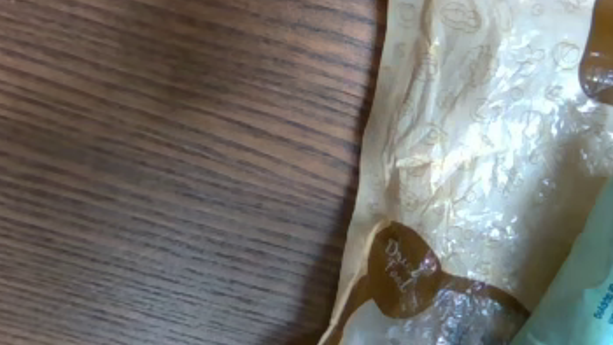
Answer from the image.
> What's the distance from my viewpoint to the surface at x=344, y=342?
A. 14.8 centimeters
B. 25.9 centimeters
A. 14.8 centimeters
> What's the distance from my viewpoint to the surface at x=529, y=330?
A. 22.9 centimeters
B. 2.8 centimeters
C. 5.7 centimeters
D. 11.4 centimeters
D. 11.4 centimeters
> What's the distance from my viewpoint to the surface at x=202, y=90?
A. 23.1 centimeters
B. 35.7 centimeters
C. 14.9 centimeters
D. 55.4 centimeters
C. 14.9 centimeters
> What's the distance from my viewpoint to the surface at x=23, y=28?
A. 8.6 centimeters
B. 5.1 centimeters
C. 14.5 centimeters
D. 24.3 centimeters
C. 14.5 centimeters
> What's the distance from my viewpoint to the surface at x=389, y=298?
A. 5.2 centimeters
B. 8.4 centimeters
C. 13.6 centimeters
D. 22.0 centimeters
C. 13.6 centimeters
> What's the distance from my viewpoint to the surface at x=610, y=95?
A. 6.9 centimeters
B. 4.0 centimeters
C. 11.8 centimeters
C. 11.8 centimeters
